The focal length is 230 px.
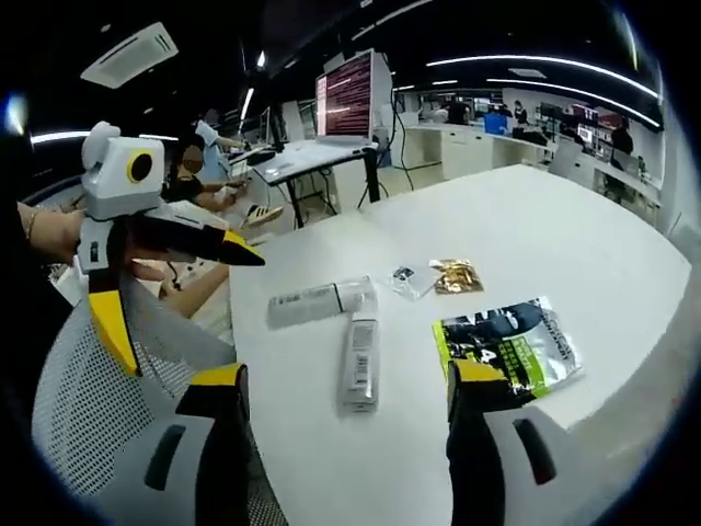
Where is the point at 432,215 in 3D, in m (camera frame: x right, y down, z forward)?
(0.172, -0.099, 0.443)

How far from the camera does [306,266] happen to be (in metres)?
0.366

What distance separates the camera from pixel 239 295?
332 millimetres

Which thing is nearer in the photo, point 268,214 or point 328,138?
point 328,138

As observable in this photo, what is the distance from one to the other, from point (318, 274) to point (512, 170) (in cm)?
85.6

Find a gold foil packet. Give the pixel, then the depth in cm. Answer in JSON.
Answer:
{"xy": [456, 274], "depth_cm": 28.5}

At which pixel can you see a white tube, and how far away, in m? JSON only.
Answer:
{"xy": [318, 300], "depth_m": 0.258}

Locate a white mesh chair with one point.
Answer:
(110, 406)

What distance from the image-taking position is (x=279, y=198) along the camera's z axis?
1500 millimetres

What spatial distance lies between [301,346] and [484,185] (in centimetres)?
63.6

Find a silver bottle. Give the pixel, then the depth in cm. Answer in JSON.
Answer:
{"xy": [359, 356], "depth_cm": 18.2}

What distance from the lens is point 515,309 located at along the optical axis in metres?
0.213

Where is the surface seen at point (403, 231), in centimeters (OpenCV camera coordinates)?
(10.1, -5.8, 40.5)

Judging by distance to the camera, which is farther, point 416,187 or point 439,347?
point 416,187

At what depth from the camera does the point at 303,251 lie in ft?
1.332

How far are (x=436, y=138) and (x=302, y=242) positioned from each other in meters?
3.813

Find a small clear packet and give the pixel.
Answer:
(409, 278)

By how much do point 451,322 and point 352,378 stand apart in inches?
4.96

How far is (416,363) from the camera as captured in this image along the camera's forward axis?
0.648 ft

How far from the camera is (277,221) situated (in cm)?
144.1

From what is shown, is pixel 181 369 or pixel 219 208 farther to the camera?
pixel 219 208

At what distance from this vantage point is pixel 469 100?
3.819 m
